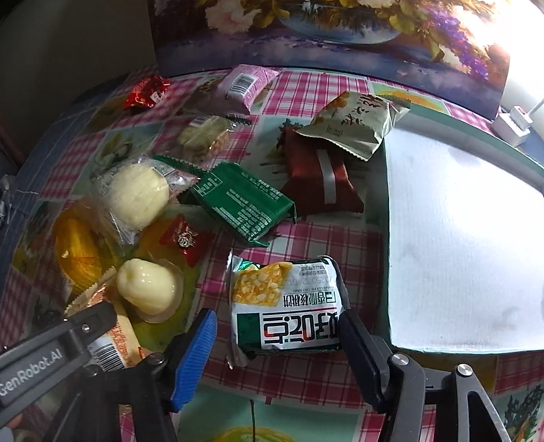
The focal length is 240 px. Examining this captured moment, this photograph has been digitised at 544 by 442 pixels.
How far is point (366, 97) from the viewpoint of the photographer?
169 millimetres

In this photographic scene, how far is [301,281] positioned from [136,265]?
0.10 metres

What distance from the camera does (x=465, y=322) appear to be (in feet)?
0.38

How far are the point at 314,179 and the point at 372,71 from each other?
0.25 meters

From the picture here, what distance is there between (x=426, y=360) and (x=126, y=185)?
0.25 metres

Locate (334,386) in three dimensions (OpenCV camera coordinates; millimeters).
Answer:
(38, 99, 114)

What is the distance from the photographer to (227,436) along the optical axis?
0.328 feet

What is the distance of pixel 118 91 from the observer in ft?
1.23

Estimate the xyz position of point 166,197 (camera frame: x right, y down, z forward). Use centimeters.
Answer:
(-8.6, -2.1, 18.0)

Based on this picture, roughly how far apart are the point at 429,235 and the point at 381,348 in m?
0.12

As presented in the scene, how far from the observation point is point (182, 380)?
0.06 meters

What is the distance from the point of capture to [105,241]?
0.16m

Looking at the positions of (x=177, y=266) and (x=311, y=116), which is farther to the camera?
(x=311, y=116)

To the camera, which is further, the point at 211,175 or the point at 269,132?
the point at 269,132

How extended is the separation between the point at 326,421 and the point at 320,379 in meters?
0.03

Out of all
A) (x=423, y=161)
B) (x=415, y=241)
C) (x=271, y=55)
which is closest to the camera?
(x=415, y=241)

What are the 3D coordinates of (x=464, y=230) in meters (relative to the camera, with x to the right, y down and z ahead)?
(0.162, 0.002, 0.151)

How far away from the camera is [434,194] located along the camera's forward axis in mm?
171

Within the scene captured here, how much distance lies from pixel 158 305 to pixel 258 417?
0.10m

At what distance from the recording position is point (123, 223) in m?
0.16

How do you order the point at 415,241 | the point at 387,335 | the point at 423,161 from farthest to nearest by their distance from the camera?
the point at 423,161
the point at 415,241
the point at 387,335

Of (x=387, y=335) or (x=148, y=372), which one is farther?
(x=387, y=335)

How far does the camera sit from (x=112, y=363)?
0.09 m
